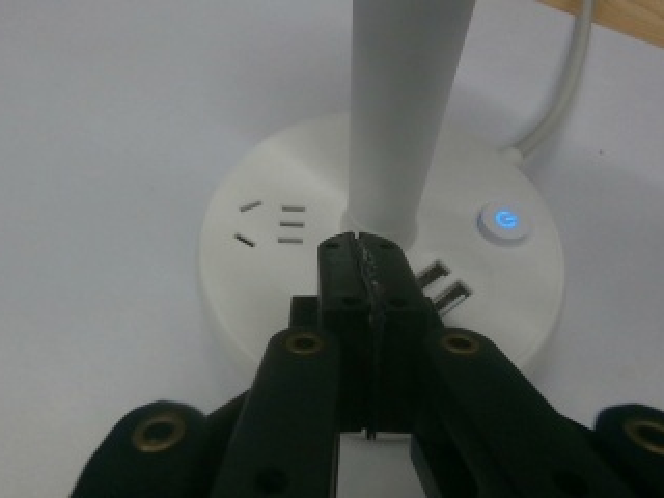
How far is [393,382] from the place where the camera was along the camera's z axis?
8.0 cm

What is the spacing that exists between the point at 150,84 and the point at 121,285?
4.66 inches

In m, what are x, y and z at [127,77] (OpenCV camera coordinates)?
(-0.107, -0.090, 0.229)

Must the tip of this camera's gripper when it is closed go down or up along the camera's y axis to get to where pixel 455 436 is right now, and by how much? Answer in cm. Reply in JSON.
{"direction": "down", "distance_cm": 1.7}

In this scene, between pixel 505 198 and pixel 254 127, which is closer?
pixel 505 198

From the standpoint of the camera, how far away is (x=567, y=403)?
0.14m

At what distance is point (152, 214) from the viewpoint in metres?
0.18

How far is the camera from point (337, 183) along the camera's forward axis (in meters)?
0.15

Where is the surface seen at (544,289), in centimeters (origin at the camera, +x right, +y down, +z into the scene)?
(6.1, 1.2, 13.3)

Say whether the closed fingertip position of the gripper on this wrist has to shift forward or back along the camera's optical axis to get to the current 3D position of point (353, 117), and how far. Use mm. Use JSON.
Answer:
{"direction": "back", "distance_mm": 25}

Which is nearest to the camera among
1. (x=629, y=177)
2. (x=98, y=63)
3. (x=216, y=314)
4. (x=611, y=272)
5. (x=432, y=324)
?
(x=432, y=324)

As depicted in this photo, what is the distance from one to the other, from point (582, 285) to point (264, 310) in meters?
0.12

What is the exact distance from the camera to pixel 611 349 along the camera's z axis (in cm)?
15.5

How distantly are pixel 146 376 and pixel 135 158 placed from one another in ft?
0.33

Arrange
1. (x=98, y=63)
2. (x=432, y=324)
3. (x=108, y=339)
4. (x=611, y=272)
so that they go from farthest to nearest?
(x=98, y=63) → (x=611, y=272) → (x=108, y=339) → (x=432, y=324)

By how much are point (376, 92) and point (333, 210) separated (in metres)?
0.07

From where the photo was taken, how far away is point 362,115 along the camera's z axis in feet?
0.28

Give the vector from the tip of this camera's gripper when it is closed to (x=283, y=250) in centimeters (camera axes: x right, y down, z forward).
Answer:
(-1.9, -0.8, 2.6)

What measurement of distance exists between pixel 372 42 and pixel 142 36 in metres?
0.23

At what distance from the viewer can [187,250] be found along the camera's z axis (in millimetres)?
173

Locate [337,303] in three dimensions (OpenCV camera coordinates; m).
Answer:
(0.001, 0.010, 0.082)

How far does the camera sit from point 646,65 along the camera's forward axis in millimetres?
242

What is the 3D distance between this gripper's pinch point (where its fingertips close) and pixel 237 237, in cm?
4.6

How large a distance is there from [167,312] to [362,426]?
100mm

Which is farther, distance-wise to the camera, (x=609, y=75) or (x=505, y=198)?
(x=609, y=75)

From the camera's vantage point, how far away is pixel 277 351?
0.07 meters

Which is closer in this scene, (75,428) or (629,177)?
(75,428)
